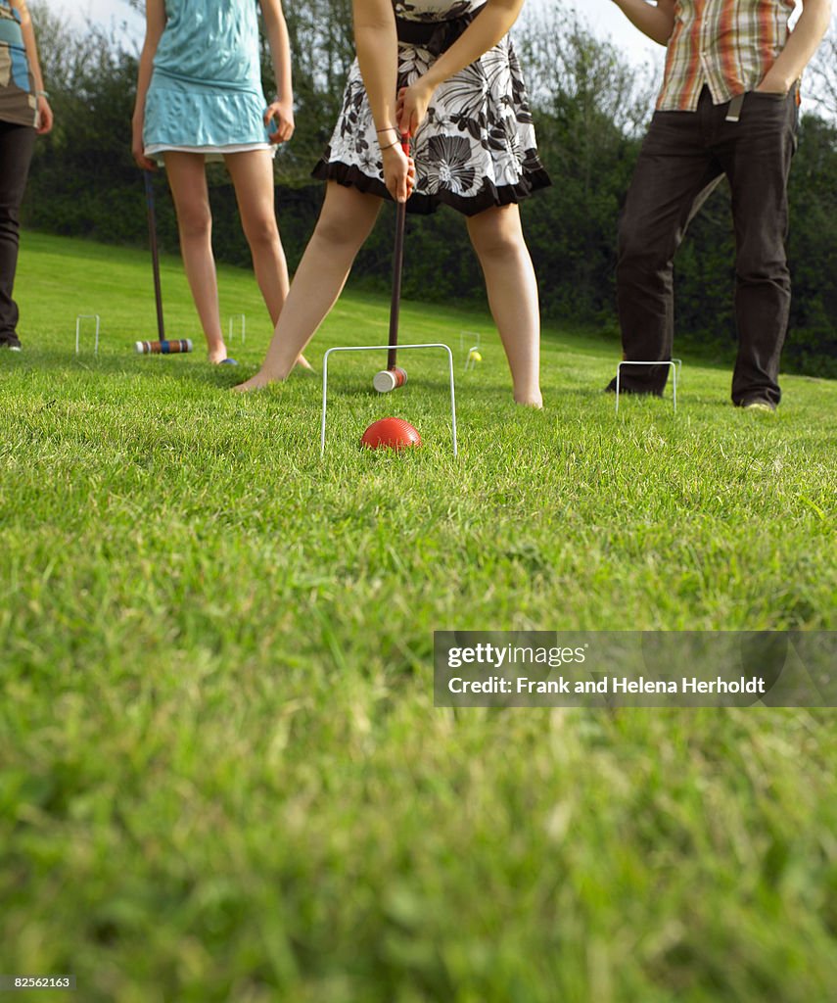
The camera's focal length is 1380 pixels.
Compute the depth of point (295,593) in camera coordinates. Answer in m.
1.71 meters
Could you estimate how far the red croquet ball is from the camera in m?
2.27 meters
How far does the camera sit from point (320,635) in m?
1.64 meters
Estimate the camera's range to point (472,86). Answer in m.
2.84 meters
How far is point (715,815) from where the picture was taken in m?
1.45 meters
